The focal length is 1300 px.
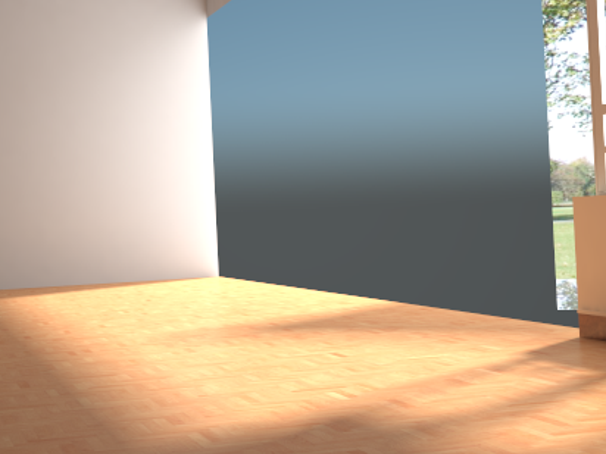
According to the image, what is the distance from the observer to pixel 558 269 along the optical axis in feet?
44.8

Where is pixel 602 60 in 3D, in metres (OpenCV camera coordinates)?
(1.69, -0.94, 7.36)

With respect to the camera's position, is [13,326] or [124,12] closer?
[13,326]

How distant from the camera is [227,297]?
500 inches

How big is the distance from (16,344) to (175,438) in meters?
4.27

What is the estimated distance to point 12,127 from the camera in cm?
1657

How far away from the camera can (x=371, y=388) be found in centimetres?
571

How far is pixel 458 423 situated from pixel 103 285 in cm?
1201

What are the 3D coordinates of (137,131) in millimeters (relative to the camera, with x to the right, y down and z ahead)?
(-2170, -1254, 17036)

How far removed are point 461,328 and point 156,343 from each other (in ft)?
6.36

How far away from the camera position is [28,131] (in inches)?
655

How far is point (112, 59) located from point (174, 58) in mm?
819

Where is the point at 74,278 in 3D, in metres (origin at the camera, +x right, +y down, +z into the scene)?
(-2.95, 0.66, 16.79)

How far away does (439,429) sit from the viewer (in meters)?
4.57

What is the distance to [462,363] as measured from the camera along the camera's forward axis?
6461mm

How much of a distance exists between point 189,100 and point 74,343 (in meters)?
9.01

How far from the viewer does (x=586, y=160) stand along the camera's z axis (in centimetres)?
1347

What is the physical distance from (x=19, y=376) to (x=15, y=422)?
161 cm

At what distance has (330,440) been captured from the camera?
4467 millimetres
